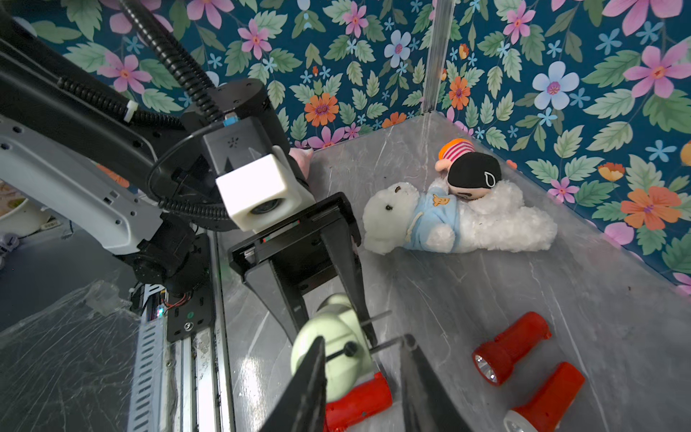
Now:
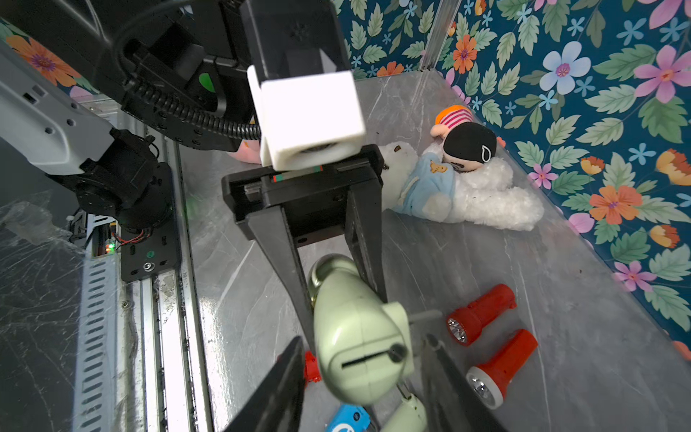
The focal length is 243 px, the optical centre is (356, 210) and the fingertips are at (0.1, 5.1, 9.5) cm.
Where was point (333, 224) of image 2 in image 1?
[325, 267]
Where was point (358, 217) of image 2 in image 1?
[330, 252]
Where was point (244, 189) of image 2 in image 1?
[244, 254]
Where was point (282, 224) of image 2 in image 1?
[271, 273]
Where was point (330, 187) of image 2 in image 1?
[305, 235]
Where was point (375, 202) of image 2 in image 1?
[344, 238]
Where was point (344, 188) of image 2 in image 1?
[317, 233]
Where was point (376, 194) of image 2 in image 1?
[344, 231]
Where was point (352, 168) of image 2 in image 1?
[323, 216]
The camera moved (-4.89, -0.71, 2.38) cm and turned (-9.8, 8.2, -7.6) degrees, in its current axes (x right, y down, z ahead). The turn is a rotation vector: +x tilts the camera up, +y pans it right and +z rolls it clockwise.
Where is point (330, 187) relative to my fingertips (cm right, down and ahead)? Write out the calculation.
In image 1: (305, 235)
Lens distortion: small
With the camera's turn undone = (305, 235) rotated by (9.8, -8.2, 7.6) degrees = (267, 184)
Shift in x = 267 - 330 = -63 px
Pixels from centre = 267 - 356 = -89 px
Depth = (focal length * move right - pixels from centre * move ahead) / shift = (243 * (-4.89) - (-89) * 2.38) / (-63) = (-1188.27 - (-211.82)) / (-63) = -976.45 / (-63) = 15.5 cm
Right of the camera = (x - centre x) * depth / focal length = (330 - 356) * 15.5 / 243 = -1.7 cm
Down from the camera = (y - centre y) * depth / focal length = (187 - 210) * 15.5 / 243 = -1.5 cm
Offset = (right, down, depth) - fingertips = (-1.7, -1.5, 15.5) - (0.1, 5.1, 9.5) = (-1.8, -6.6, 6.0) cm
Between the fingers? no
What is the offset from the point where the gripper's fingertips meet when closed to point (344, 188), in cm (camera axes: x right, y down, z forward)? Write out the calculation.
In image 1: (317, 233)
Lens distortion: small
With the camera's turn undone = (317, 233) rotated by (9.8, -8.2, 7.6) degrees = (280, 184)
Shift in x = 280 - 344 = -64 px
Pixels from centre = 280 - 356 = -76 px
Depth = (focal length * move right - pixels from centre * move ahead) / shift = (243 * (-4.89) - (-76) * 2.38) / (-64) = (-1188.27 - (-180.88)) / (-64) = -1007.39 / (-64) = 15.7 cm
Right of the camera = (x - centre x) * depth / focal length = (344 - 356) * 15.7 / 243 = -0.8 cm
Down from the camera = (y - centre y) * depth / focal length = (188 - 210) * 15.7 / 243 = -1.4 cm
Offset = (right, down, depth) - fingertips = (-0.8, -1.4, 15.7) - (0.1, 5.1, 9.5) = (-0.9, -6.5, 6.2) cm
Between the fingers? no
